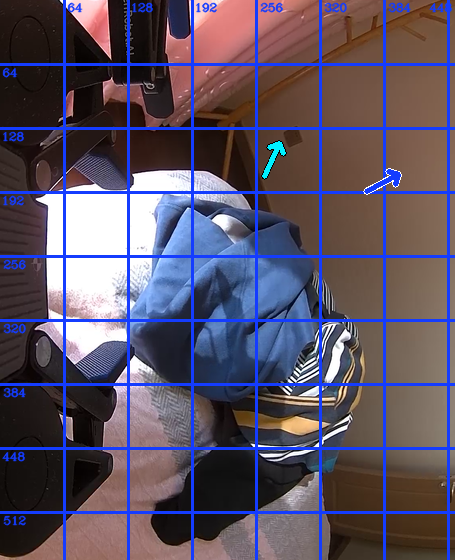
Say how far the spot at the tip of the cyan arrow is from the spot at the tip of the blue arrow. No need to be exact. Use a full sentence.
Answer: As the crow flies, the spot at the tip of the cyan arrow to the spot at the tip of the blue arrow is 614 millimeters.
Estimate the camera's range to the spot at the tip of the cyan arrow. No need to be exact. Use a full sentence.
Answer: In camera coordinates, the spot at the tip of the cyan arrow has a depth of 1368 millimeters.
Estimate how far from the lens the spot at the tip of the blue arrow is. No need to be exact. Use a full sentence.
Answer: The distance from the camera to the spot at the tip of the blue arrow is 1029 millimeters.
